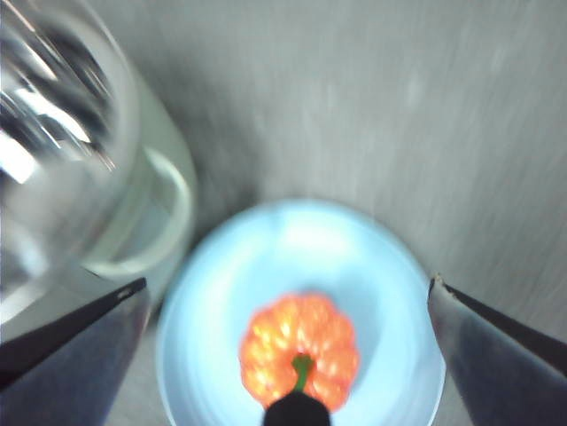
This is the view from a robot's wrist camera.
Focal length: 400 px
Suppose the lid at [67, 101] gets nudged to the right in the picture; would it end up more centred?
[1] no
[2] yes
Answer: [2]
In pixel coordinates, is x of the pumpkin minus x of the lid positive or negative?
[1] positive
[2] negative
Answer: [1]
